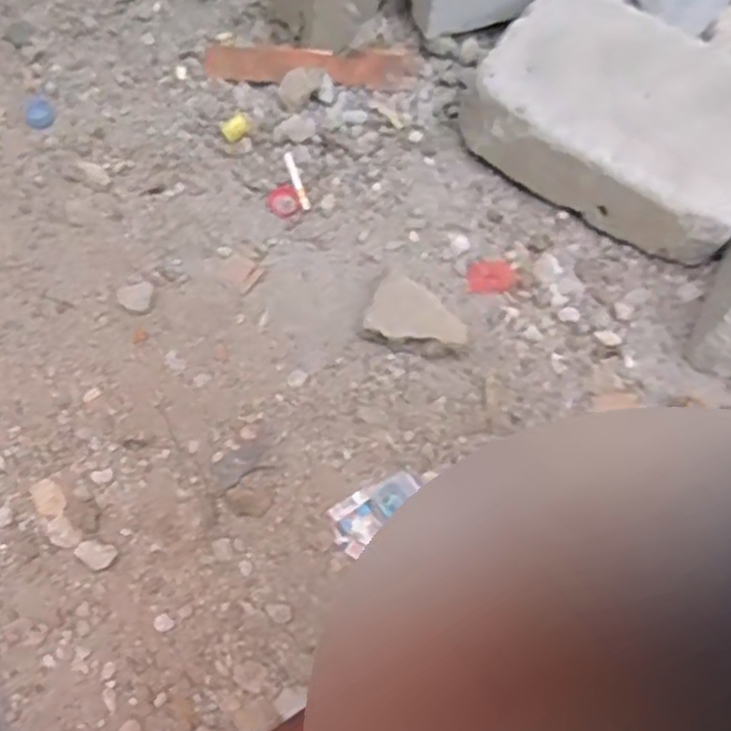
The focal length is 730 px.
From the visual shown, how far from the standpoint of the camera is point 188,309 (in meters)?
0.68

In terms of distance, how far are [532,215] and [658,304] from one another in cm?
14.9

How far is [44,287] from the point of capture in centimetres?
67.6

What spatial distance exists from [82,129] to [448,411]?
48.9 centimetres

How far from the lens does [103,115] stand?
0.79 m

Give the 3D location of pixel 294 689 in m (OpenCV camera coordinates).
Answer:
(-0.054, 0.247, 0.532)

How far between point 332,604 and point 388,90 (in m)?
0.56

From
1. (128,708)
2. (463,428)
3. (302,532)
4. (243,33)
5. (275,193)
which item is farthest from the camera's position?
(243,33)

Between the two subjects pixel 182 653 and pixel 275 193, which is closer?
pixel 182 653

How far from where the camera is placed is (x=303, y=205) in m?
0.76

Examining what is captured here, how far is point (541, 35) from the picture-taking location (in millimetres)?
767

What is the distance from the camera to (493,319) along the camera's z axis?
712 mm

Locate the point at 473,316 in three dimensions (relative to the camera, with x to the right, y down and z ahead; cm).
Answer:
(9.8, -4.4, 71.6)

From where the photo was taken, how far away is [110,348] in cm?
65.3

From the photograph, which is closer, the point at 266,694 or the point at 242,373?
the point at 266,694

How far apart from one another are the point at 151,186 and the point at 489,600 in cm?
51.9

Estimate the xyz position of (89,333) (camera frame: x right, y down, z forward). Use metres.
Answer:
(-0.258, -0.030, 0.657)

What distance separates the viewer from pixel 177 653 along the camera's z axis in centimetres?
53.5

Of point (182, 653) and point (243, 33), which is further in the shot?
point (243, 33)

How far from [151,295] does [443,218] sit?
0.30 meters

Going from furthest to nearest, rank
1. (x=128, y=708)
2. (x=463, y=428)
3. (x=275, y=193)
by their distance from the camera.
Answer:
1. (x=275, y=193)
2. (x=463, y=428)
3. (x=128, y=708)

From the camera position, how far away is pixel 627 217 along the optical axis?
74.0cm

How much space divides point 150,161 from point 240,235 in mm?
141
